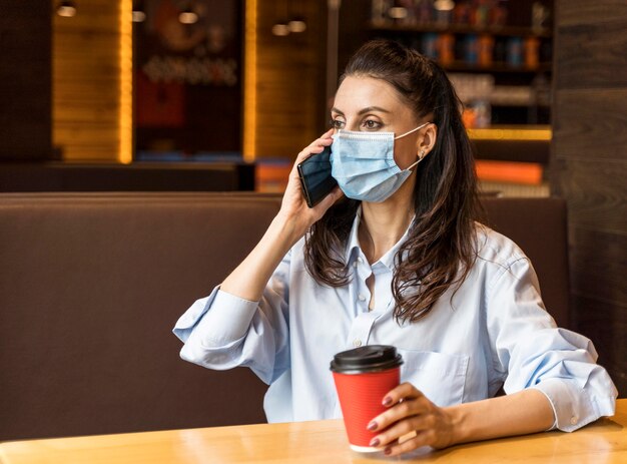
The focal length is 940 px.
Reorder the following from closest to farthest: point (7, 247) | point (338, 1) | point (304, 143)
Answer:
point (7, 247), point (338, 1), point (304, 143)

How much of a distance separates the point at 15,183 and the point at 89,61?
6325 millimetres

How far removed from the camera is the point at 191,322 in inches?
69.3

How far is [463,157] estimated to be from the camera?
1.94 meters

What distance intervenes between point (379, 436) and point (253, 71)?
10030 millimetres

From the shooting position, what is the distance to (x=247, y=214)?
95.8 inches

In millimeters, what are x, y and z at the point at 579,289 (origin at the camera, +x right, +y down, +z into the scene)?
(798, 171, 2807)

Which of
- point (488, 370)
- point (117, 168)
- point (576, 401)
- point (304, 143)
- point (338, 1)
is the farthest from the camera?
point (304, 143)

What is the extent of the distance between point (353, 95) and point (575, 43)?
1.25 metres

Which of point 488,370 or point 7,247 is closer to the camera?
point 488,370

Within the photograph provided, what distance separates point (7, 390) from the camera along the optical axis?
2283mm

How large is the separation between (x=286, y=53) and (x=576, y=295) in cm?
863

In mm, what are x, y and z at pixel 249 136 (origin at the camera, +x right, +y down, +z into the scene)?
(-750, -1123, 11031)

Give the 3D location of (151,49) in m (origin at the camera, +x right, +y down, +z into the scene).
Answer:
(-1.83, -2.06, 10.59)

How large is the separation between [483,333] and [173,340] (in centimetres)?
89

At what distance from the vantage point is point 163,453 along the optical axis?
1.30 meters

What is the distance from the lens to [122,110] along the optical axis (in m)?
10.4

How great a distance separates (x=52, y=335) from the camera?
7.55 feet

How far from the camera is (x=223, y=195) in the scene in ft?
8.38

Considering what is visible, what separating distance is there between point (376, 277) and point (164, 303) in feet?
2.39

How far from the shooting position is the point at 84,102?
10.2m

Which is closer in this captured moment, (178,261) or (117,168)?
(178,261)

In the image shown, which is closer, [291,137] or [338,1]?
[338,1]
